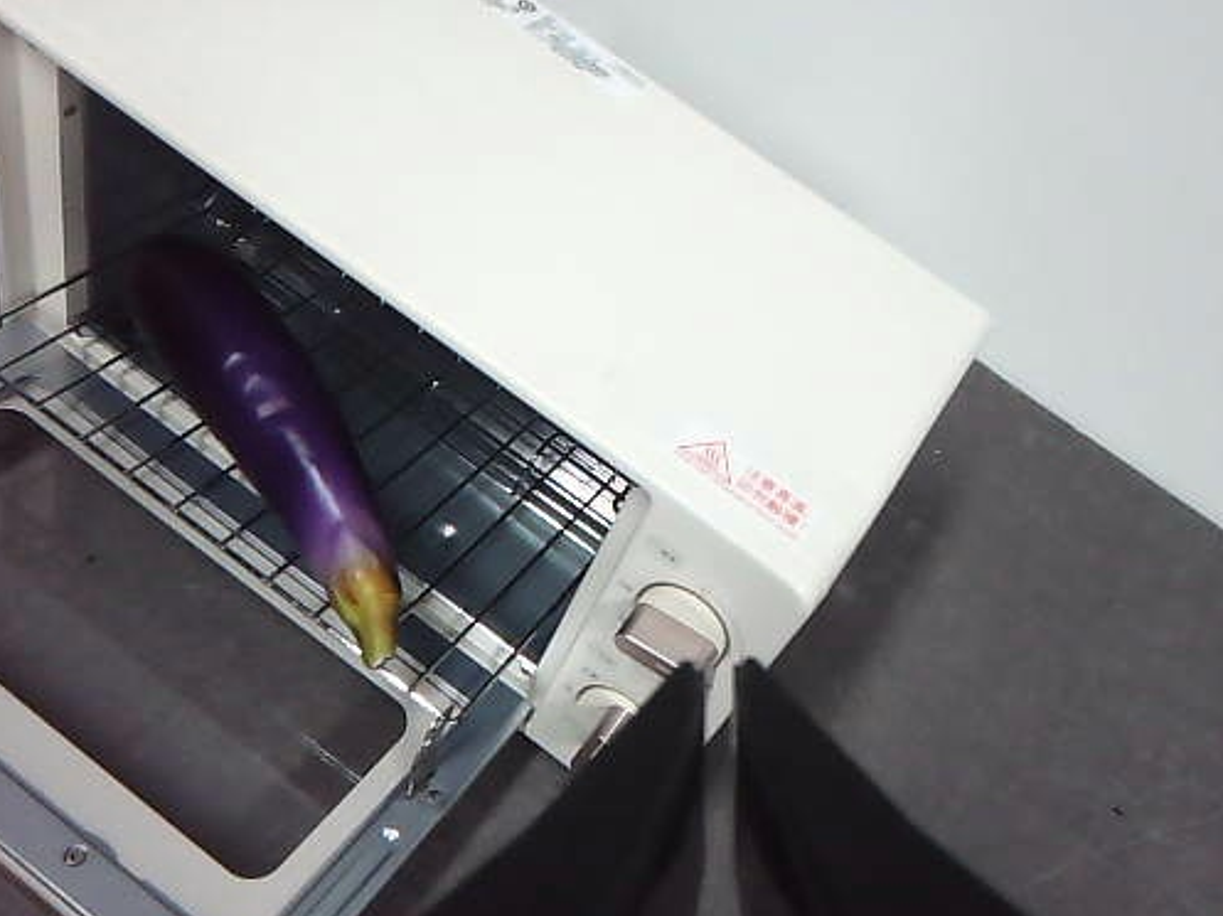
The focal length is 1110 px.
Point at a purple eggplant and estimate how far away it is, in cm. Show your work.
Pixel: (227, 345)
Opposite edges: (154, 244), (399, 601)
Apparent span = √((399 - 154)² + (601 - 244)²) = 433 px
True span ≈ 17.5 cm
Distance from the camera = focal length × true span / apparent span = 1110 × 17.5 / 433 = 44.9 cm
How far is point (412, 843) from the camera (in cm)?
45.0
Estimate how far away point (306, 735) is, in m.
0.47
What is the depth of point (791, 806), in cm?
8.6
